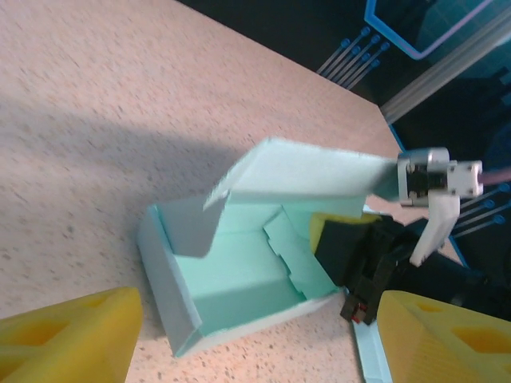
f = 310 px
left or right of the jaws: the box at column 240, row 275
Left
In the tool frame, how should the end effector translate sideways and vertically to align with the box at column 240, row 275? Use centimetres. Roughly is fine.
2 centimeters left, then 13 centimeters down
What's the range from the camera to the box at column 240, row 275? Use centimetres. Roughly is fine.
29 centimeters
